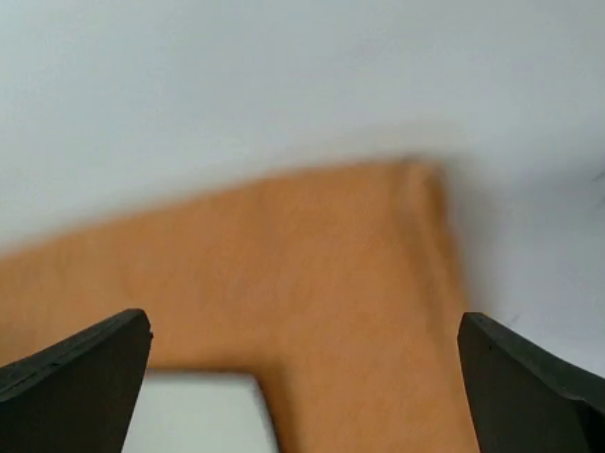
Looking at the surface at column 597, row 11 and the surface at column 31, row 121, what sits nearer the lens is the surface at column 597, row 11.
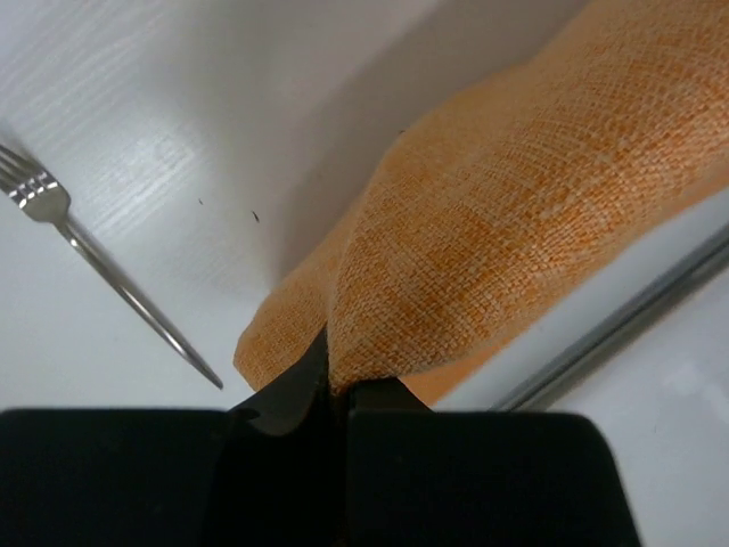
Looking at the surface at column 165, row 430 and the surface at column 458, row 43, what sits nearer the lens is the surface at column 165, row 430.
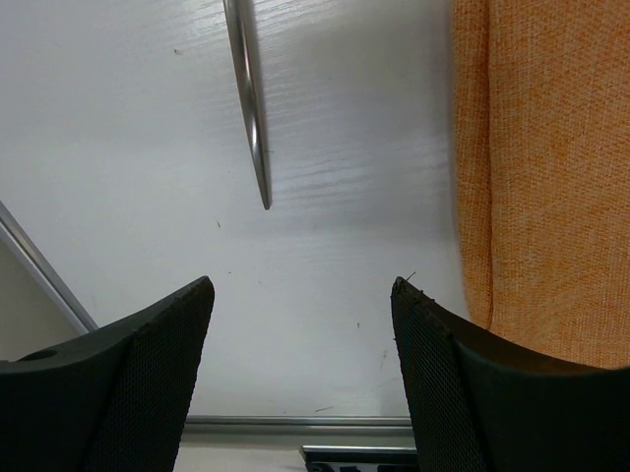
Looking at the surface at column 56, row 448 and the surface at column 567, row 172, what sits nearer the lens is the surface at column 56, row 448.
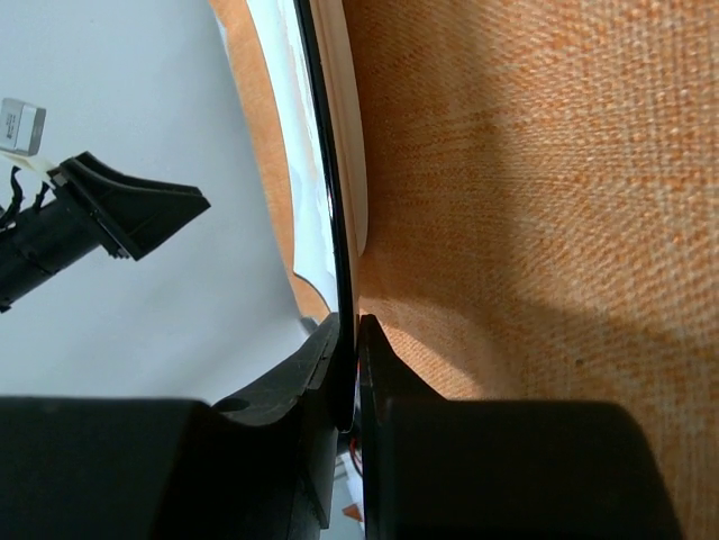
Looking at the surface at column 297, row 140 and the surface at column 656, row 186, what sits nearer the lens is the surface at column 656, row 186.
